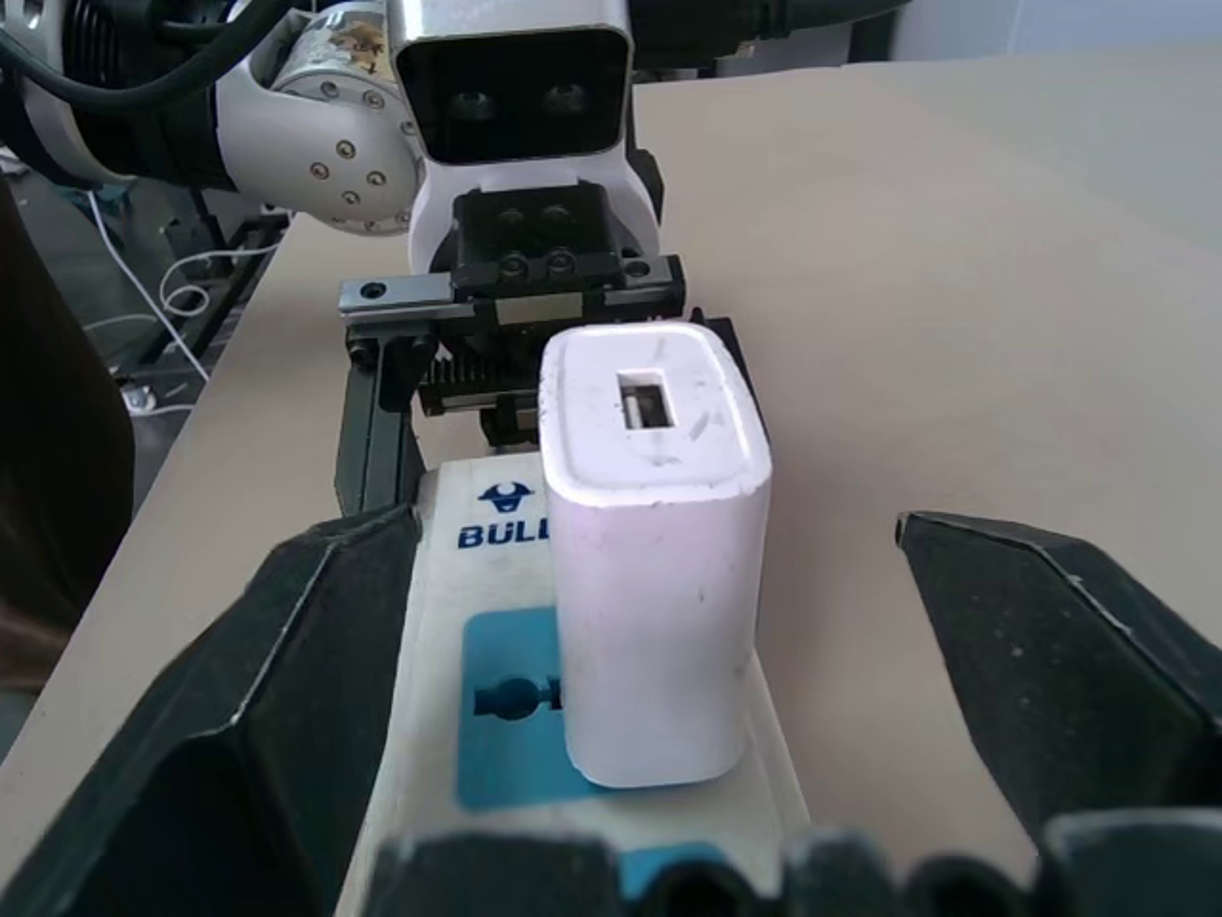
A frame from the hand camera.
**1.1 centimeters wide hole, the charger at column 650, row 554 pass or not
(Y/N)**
N

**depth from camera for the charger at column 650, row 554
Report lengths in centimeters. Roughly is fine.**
8 centimeters

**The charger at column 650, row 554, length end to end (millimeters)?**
62 millimeters

